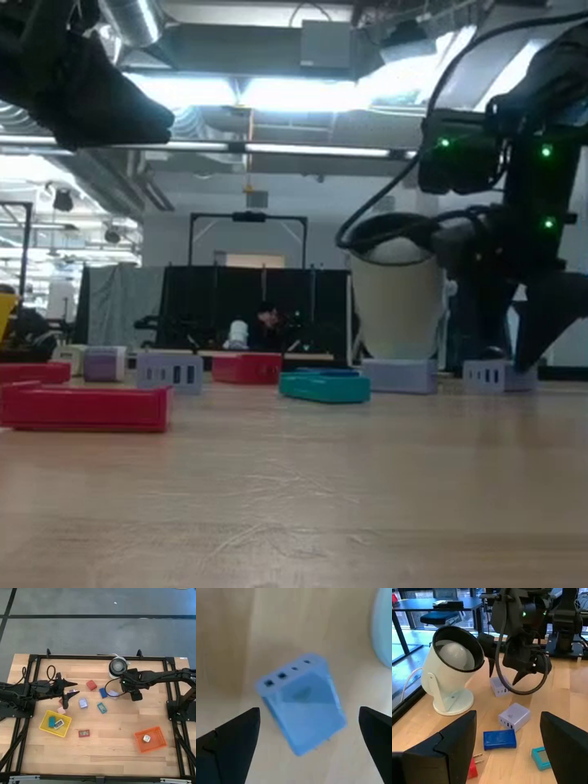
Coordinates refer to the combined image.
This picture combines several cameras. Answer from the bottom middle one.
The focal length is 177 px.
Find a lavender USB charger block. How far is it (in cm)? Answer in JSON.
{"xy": [302, 703], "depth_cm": 11.0}
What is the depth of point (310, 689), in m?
0.11
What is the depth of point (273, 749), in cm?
14.6
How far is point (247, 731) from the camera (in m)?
0.09
